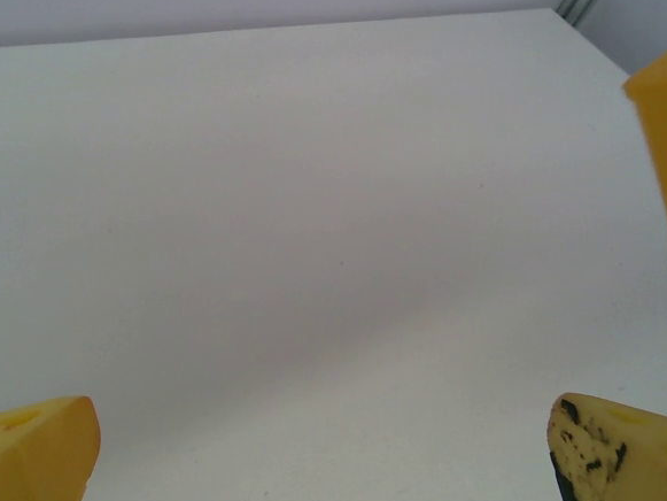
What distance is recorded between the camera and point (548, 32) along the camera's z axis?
64.9cm

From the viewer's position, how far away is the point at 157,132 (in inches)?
14.37

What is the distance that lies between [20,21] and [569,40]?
67.3 centimetres

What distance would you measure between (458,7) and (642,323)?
46.1 centimetres

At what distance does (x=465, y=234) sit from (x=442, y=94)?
0.192 m

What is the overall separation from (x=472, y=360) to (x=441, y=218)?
0.410ft

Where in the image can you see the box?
(666, 171)

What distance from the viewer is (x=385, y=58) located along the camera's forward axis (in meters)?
0.510

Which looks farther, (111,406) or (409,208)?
(409,208)

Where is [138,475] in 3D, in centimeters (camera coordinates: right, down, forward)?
(-10.1, 11.6, 22.8)

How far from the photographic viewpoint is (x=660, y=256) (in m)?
0.427

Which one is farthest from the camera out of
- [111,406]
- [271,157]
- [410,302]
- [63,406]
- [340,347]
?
[271,157]

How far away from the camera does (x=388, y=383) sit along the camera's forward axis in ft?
0.955

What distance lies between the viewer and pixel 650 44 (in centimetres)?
63.3

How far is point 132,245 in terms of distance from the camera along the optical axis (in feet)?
0.988

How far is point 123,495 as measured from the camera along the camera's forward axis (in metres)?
0.222

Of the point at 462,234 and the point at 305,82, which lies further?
the point at 305,82

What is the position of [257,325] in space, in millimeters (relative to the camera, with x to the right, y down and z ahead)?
(-49, 49, 291)
